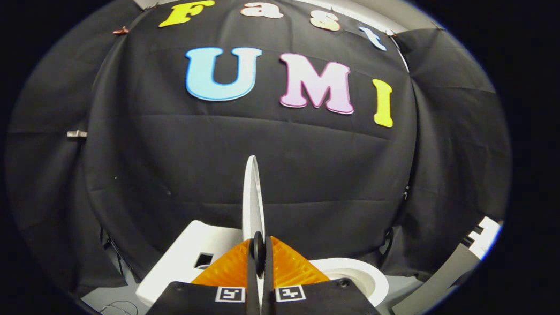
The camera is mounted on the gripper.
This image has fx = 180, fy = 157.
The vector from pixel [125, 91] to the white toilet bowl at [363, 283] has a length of 129.3cm.
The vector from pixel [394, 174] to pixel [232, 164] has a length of 90.9cm.
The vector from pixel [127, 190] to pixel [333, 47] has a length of 133.0cm.
